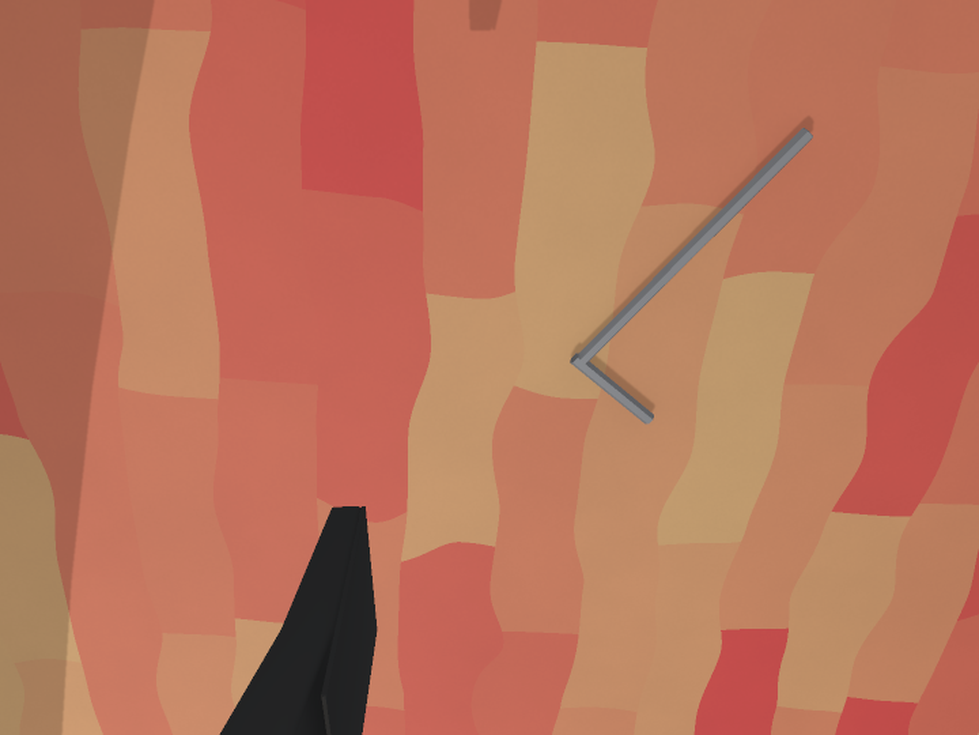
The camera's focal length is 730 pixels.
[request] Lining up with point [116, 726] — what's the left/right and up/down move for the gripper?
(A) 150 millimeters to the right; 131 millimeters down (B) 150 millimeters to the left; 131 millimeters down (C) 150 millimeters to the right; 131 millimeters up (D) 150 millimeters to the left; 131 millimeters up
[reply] B
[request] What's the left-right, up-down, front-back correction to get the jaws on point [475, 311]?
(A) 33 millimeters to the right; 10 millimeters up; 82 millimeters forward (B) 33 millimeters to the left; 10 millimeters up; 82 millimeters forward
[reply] B
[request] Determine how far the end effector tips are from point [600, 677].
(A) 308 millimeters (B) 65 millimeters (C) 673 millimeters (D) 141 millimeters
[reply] D
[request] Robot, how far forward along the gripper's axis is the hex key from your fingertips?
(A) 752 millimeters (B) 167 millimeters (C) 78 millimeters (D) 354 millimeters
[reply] C
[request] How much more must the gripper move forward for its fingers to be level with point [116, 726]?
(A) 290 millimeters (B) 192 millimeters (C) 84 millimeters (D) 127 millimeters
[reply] C
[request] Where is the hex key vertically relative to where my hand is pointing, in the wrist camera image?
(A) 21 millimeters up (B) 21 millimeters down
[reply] A
